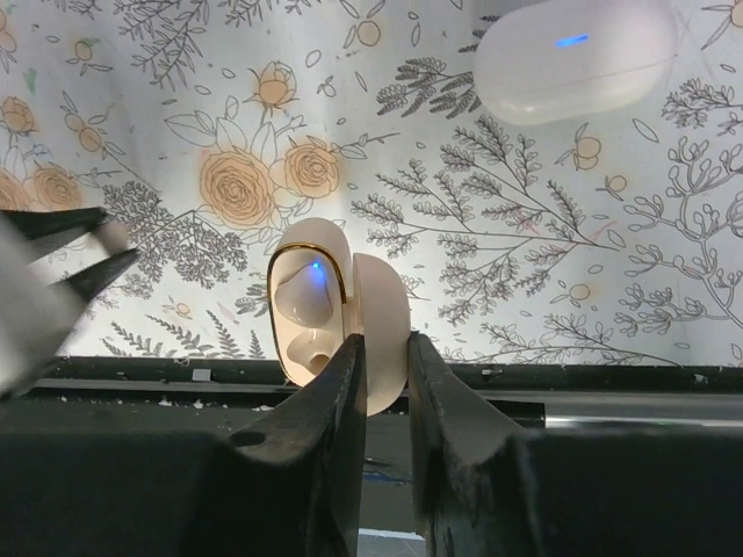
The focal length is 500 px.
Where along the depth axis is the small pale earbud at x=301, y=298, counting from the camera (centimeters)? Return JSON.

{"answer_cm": 14.4}

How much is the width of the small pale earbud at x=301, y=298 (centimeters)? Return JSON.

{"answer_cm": 1.6}

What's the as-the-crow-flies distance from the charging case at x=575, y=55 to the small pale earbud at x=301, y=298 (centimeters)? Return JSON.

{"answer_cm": 12.1}

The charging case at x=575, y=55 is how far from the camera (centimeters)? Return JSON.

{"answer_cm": 16.6}

